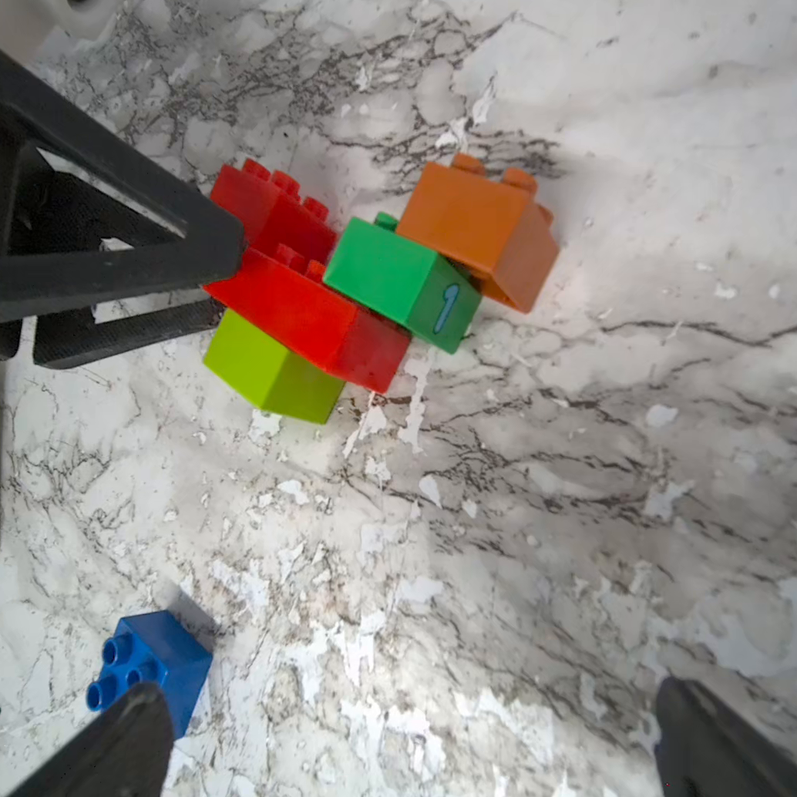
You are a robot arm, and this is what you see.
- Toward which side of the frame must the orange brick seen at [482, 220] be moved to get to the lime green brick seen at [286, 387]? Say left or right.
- Left
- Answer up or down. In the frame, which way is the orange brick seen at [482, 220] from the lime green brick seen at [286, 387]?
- Up
